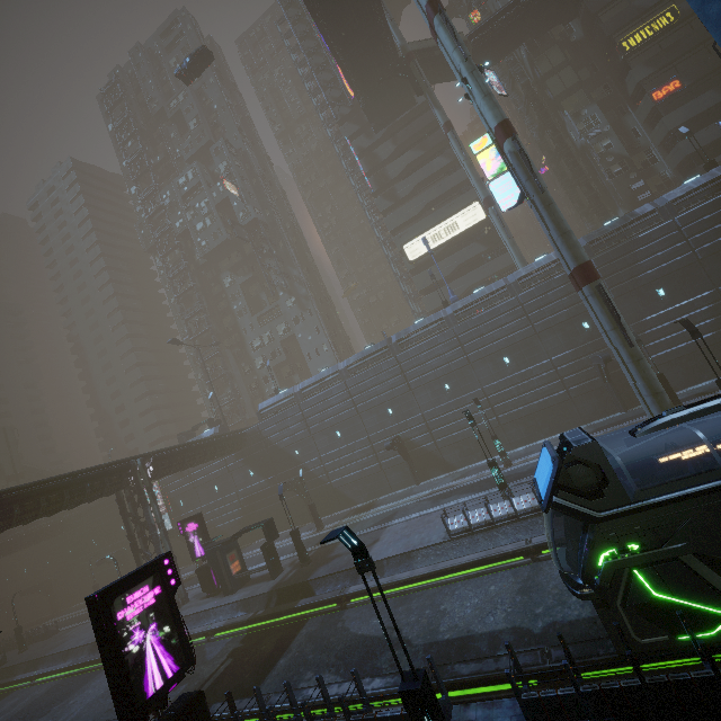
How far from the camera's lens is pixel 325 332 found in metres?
54.2

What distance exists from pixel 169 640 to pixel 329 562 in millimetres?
14270

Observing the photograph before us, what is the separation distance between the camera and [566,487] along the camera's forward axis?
29.8 feet

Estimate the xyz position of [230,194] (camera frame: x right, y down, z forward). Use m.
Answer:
(-20.39, -26.04, 56.50)

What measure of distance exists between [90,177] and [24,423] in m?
53.9

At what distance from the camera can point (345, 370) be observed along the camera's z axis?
123 feet

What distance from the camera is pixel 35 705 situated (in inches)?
951

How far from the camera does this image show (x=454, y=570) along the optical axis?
17031 millimetres

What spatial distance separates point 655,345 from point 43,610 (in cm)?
8617

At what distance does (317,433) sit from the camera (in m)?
38.4

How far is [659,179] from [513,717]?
49.0 meters

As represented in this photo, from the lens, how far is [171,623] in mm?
10672

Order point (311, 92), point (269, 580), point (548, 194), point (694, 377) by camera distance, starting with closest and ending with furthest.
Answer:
point (548, 194) → point (269, 580) → point (694, 377) → point (311, 92)

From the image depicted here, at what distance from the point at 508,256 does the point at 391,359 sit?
20.0 m

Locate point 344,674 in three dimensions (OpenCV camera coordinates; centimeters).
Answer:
(-63, 1201, 1380)

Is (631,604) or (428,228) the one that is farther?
(428,228)

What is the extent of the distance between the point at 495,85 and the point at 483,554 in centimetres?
6609

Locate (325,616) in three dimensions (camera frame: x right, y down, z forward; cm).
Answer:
(-186, 1346, 1894)

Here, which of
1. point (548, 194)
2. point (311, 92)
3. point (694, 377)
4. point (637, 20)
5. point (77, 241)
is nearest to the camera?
point (548, 194)

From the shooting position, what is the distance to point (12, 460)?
5869 cm

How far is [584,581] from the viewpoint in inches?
342

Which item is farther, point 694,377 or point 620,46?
point 620,46
